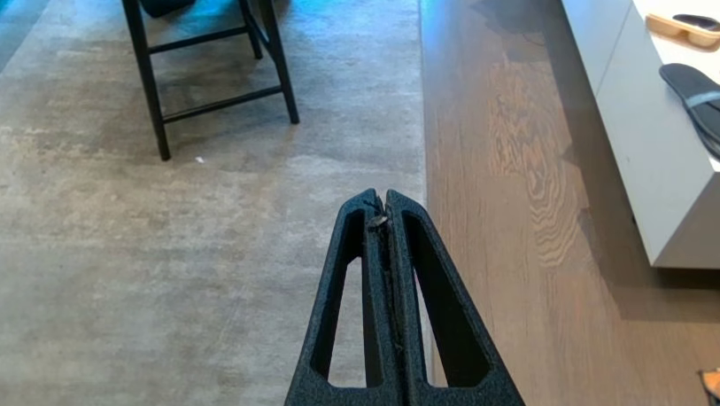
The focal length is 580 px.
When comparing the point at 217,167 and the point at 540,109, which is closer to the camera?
the point at 217,167

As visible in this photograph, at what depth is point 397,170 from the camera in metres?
1.636

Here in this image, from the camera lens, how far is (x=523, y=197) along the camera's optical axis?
1.571 m

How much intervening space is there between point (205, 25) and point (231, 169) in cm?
76.8

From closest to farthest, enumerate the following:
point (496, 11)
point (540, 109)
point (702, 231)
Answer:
point (702, 231) < point (540, 109) < point (496, 11)

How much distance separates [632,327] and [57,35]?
6.973 feet

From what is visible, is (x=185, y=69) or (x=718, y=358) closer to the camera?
(x=718, y=358)

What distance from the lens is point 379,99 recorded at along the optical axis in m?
1.845

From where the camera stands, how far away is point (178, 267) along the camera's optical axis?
1.414 m

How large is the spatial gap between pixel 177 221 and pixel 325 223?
0.413 metres

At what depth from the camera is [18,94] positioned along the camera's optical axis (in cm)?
188.2

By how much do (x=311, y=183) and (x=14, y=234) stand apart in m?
0.811

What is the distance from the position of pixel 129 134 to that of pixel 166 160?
0.177 m

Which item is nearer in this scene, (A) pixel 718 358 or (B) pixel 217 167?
(A) pixel 718 358

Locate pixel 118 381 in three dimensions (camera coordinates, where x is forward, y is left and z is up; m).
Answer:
(1.212, 0.537, -0.395)

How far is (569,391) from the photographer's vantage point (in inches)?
47.38

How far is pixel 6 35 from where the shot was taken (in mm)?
2113

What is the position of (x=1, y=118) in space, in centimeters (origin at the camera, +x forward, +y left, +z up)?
(180.1, 116.0, 27.2)

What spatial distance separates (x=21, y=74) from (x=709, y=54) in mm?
2040

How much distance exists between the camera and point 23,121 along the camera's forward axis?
1.787 m

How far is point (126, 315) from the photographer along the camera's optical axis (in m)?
1.321

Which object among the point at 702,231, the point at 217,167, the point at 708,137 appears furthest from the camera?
the point at 217,167

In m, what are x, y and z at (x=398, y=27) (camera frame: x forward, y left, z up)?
(2.118, -0.134, 0.628)
